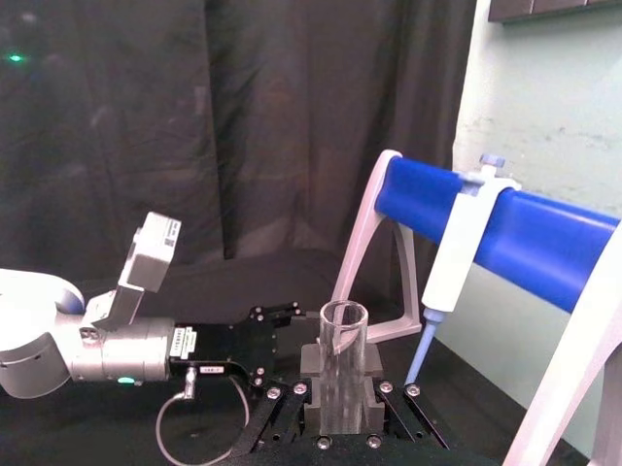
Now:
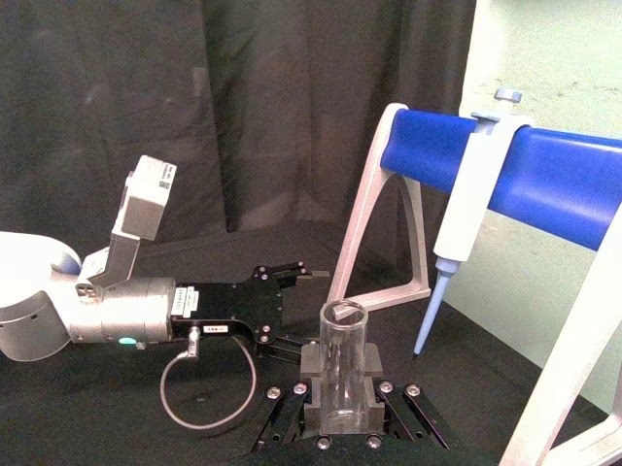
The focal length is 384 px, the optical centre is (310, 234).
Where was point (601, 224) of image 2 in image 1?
[574, 289]
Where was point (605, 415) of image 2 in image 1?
[587, 460]
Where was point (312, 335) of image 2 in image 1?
hidden
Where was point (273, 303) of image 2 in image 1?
[268, 345]
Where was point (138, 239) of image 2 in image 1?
[142, 290]
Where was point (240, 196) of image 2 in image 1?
[238, 224]
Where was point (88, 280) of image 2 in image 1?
[92, 324]
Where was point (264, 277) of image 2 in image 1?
[260, 318]
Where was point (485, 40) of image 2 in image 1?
[478, 81]
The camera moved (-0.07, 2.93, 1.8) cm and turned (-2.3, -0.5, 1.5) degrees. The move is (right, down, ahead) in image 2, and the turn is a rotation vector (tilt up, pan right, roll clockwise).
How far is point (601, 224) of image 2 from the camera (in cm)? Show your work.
In image 1: (574, 289)
Lens distortion: small
With the camera's turn undone = (574, 289) rotated by (2.3, 0.5, -1.5) degrees = (579, 267)
Disparity in y = 267 - 224 = 43 px
Pixels from centre = 267 - 234 = 33 px
Depth = (focal length * move down - pixels from centre * move ahead) / disparity = (384 * 2.93 - 33 * 1.8) / 43 = (1125.12 - 59.4) / 43 = 1065.72 / 43 = 24.8 cm
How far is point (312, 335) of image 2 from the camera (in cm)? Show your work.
In image 1: hidden, so can't triangulate
Depth ~ 48.9 cm
